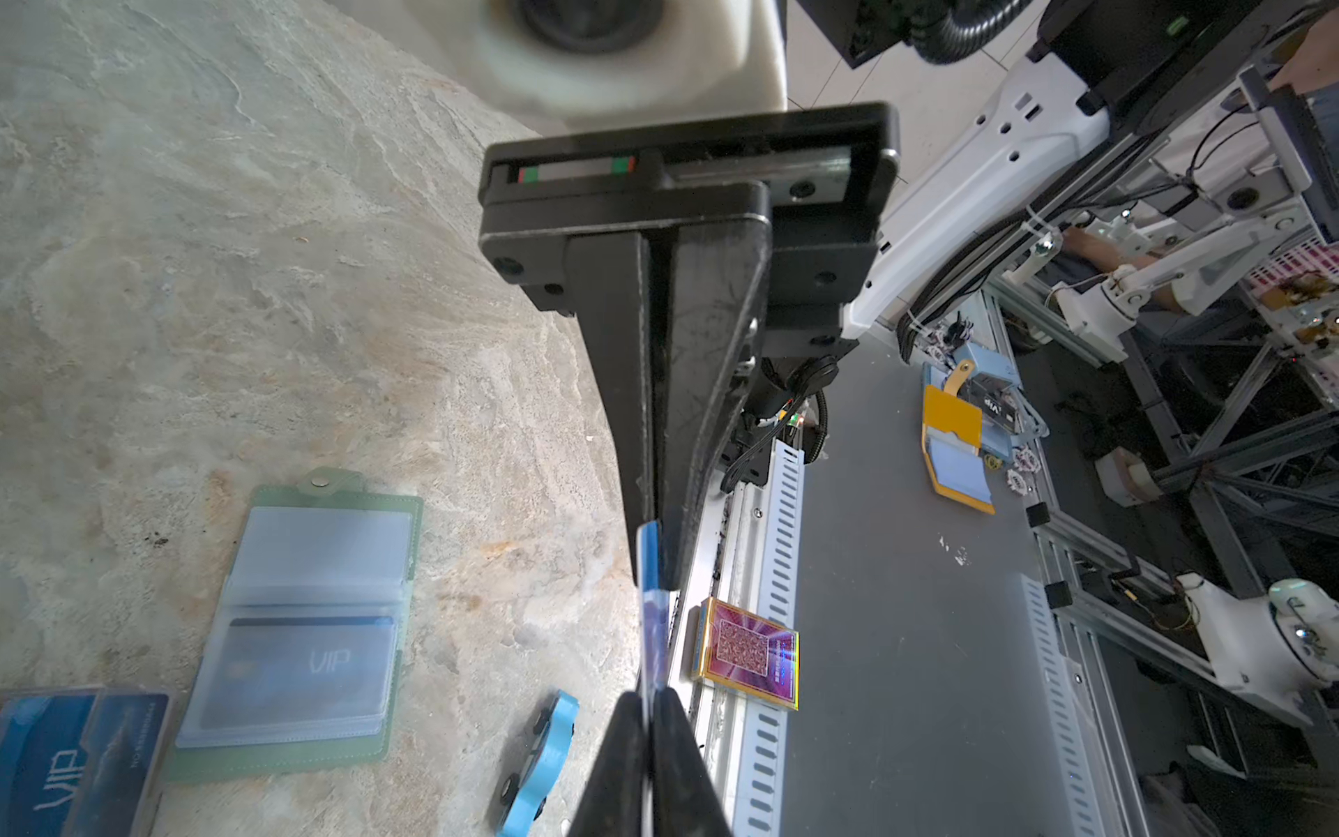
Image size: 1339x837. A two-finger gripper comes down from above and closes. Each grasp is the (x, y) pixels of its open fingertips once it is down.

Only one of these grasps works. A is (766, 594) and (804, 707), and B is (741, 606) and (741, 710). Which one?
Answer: B

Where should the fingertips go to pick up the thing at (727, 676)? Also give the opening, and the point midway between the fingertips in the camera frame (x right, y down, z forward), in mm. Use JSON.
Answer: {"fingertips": [[736, 715], [744, 603]], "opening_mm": 85, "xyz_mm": [81, 167, 397]}

